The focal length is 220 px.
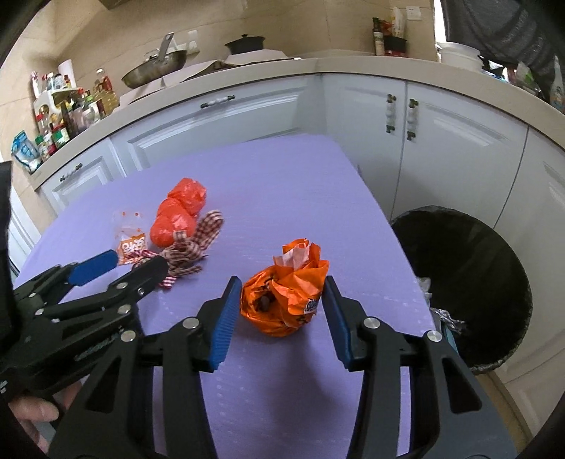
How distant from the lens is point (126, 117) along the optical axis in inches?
19.30

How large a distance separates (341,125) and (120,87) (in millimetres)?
1014

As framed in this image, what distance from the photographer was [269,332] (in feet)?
0.368

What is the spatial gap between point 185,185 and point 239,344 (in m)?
0.167

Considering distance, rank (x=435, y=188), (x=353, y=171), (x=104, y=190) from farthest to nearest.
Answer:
1. (x=435, y=188)
2. (x=104, y=190)
3. (x=353, y=171)

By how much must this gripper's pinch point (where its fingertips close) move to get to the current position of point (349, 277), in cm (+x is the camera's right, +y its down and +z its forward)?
(4.9, 0.1, 2.7)

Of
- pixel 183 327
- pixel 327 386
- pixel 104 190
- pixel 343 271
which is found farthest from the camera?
pixel 104 190

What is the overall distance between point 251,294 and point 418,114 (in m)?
0.581

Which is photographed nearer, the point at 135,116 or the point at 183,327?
the point at 183,327

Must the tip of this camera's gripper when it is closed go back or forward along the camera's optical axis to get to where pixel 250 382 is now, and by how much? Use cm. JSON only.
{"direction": "back", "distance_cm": 2.3}

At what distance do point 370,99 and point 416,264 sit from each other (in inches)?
19.88

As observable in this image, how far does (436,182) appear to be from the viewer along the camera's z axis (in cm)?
46.3

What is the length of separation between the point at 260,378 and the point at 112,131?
30.31 inches

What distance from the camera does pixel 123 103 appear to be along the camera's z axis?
0.555 metres

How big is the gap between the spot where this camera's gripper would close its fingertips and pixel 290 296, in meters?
0.027

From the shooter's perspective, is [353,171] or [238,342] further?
[353,171]

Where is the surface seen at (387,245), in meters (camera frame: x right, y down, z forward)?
(0.091, 0.015, 0.173)

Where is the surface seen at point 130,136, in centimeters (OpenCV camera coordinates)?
(-50.2, -30.2, 54.2)

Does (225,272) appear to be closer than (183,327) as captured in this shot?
No

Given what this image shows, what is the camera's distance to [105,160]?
53.0 centimetres

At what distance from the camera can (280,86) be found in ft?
2.178

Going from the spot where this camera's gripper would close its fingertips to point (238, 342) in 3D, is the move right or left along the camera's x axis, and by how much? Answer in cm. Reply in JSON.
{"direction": "left", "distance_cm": 3.0}

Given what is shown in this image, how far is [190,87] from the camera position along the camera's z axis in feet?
1.756

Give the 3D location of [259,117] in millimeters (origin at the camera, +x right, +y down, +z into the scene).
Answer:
(-81, -397, 711)

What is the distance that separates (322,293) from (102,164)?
2.634 feet

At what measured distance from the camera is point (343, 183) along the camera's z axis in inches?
10.00

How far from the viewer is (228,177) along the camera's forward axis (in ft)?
0.988
